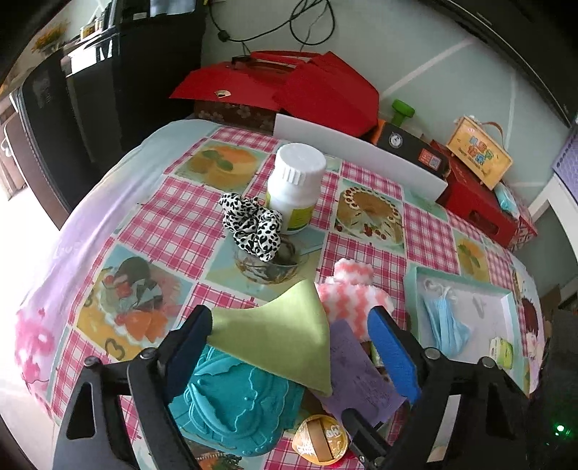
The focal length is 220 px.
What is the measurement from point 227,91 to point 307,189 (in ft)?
1.325

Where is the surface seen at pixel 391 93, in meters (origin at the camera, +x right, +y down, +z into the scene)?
(0.316, -0.473, 0.502)

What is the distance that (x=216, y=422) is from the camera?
0.087m

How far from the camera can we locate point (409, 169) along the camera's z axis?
39.3 cm

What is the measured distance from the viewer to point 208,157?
319 mm

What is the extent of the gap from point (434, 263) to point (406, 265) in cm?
6.1

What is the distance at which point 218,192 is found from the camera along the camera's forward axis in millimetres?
284

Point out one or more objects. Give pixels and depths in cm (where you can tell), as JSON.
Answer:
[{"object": "pink-white fluffy cloth", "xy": [349, 293], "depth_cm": 18.5}, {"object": "white board", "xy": [357, 151], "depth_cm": 40.3}, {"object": "glass bowl", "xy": [267, 264]}, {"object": "green cloth", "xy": [281, 337], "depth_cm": 12.0}, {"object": "white pill bottle", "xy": [294, 188], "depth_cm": 20.6}, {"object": "black cabinet", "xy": [107, 94]}]

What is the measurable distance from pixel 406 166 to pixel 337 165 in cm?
16.4

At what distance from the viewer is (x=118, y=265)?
19.6cm

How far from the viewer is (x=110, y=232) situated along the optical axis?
0.698ft

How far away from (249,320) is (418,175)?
44.9 centimetres

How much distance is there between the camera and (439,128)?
1.699ft

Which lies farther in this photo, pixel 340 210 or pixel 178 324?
pixel 340 210

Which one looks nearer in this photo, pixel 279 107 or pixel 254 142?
pixel 254 142

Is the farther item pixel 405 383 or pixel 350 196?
pixel 350 196

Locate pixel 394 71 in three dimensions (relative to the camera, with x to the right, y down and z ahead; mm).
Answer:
(314, -523, 440)

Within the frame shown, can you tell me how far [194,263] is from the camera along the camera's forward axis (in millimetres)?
226
